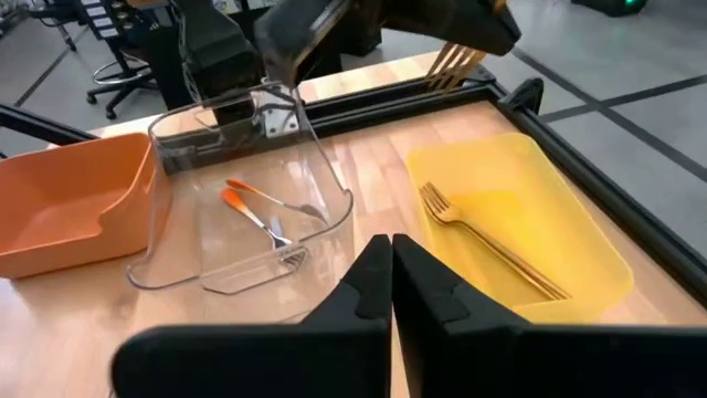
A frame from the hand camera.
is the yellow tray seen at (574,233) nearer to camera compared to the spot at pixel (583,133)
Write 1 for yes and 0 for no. 1
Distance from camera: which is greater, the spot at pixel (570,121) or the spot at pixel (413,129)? The spot at pixel (570,121)
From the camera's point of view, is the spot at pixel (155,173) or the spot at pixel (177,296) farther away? The spot at pixel (155,173)
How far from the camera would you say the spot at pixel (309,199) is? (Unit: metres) 0.427 meters
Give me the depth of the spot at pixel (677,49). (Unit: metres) 2.157 meters
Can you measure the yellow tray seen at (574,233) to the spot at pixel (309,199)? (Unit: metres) 0.271 meters
